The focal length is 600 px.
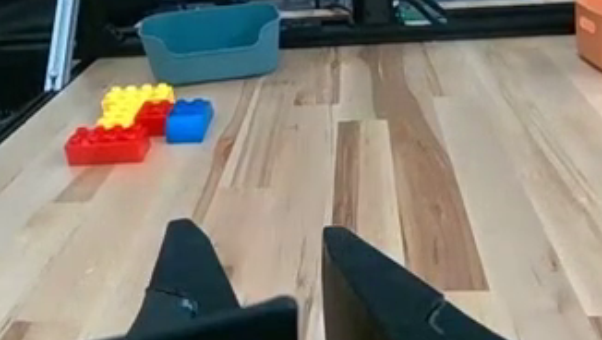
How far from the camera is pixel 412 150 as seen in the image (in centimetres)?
48.4

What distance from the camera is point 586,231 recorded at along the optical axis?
373mm

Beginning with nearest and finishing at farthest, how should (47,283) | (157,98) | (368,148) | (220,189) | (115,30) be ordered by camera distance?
1. (47,283)
2. (220,189)
3. (368,148)
4. (157,98)
5. (115,30)

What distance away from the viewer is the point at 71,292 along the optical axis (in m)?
0.353

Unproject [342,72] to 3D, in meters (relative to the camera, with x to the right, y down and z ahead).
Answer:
(0.044, -0.106, 0.653)

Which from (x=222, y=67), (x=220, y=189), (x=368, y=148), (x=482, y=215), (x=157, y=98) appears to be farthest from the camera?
(x=222, y=67)

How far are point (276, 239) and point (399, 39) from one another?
418 mm

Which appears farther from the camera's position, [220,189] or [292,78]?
[292,78]

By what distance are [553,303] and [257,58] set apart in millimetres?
419

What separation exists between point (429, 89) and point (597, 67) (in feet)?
0.576

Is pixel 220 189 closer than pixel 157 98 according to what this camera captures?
Yes

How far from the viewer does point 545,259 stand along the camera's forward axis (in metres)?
0.353

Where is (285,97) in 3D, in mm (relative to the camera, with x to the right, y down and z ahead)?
(-17, -74, 605)

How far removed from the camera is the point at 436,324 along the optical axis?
7.2 cm

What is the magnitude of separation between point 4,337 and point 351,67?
0.459 metres

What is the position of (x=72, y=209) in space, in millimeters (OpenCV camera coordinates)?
(-169, 29, 437)

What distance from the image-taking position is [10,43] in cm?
78.8

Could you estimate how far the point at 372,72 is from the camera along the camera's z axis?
0.646m

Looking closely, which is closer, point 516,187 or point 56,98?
point 516,187

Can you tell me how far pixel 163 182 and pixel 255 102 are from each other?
0.164 m

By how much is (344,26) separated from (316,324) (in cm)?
51.2

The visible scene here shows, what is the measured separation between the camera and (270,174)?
46.6 centimetres

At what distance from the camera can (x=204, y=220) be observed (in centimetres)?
41.2
